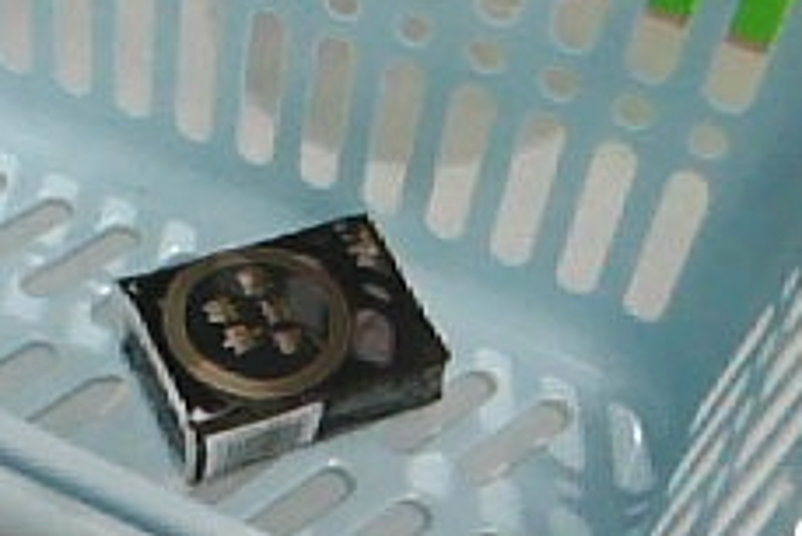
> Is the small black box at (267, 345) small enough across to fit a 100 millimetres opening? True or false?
true
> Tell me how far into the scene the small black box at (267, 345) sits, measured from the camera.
17.2 inches
